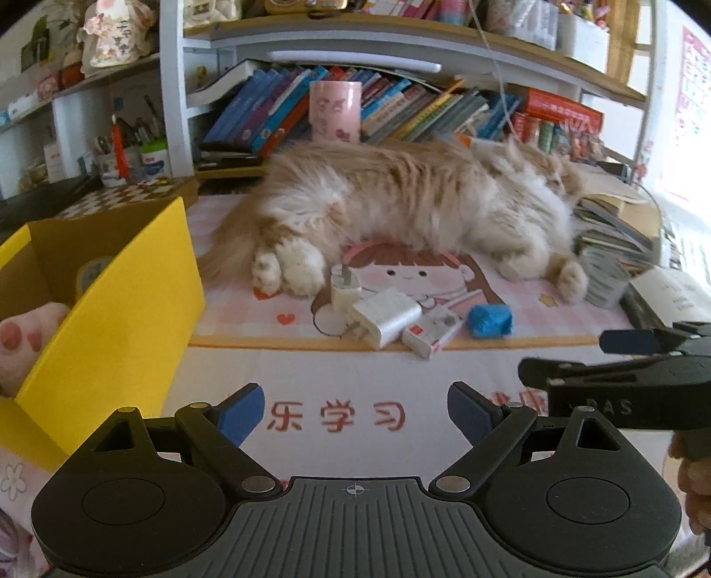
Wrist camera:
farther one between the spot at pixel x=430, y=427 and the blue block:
blue block
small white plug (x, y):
x=344, y=289
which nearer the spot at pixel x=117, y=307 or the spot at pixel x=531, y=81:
spot at pixel x=117, y=307
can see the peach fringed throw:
0
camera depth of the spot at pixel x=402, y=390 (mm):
249
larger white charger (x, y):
x=387, y=317
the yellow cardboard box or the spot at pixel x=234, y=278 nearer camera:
yellow cardboard box
